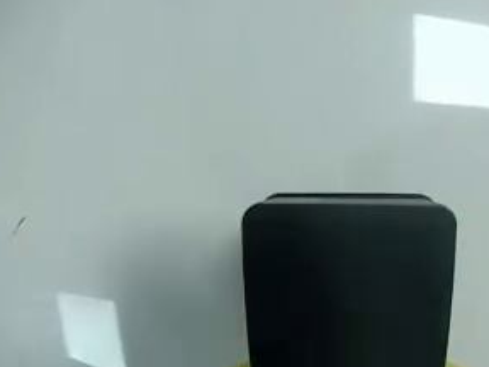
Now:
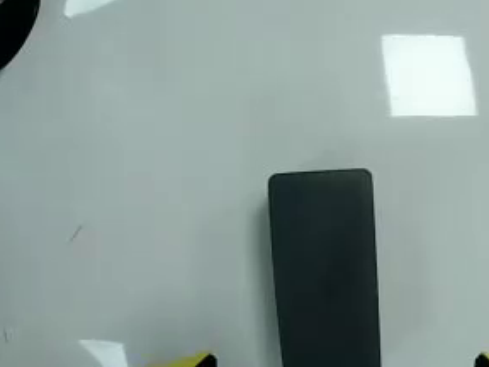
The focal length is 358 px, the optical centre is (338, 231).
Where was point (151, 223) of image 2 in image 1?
[105, 225]
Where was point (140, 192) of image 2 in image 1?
[92, 180]
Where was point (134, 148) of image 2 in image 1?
[91, 117]
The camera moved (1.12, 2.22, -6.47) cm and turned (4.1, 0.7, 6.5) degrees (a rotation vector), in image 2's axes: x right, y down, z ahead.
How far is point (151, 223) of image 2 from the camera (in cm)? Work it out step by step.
Match in image 1: (105, 225)
Lens distortion: too large to triangulate
Depth by eye ≈ 18.9 cm
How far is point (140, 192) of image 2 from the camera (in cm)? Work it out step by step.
Match in image 1: (92, 180)
Lens distortion: too large to triangulate
Depth by eye ≈ 18.8 cm
